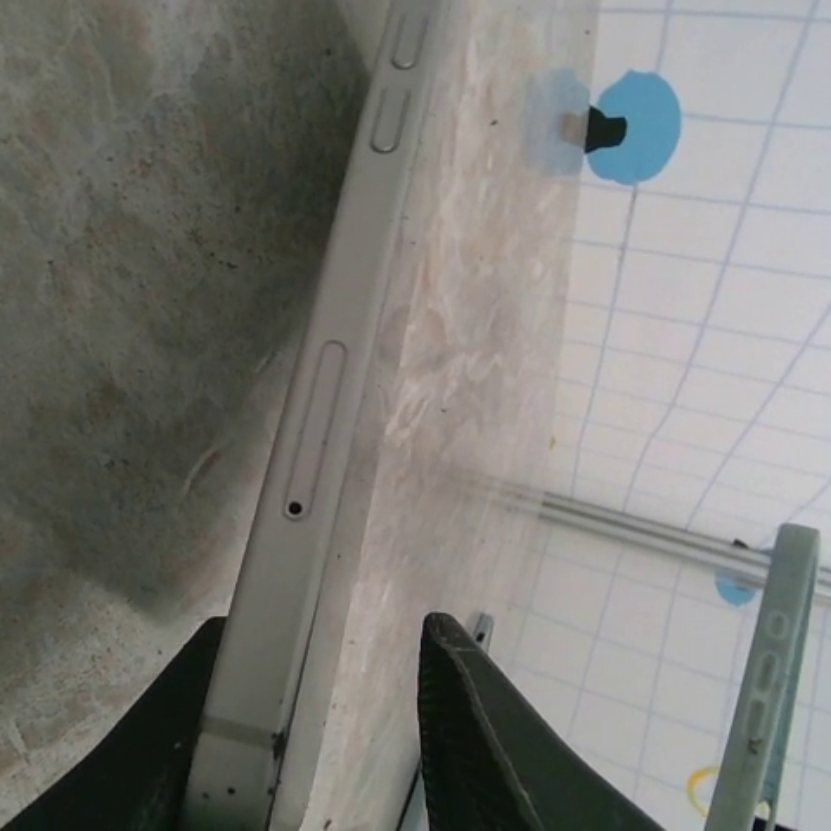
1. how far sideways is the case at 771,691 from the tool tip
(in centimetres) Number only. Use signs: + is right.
13.0
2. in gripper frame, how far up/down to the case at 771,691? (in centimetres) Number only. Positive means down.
8.8
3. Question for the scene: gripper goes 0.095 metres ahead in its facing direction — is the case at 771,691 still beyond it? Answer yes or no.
No.
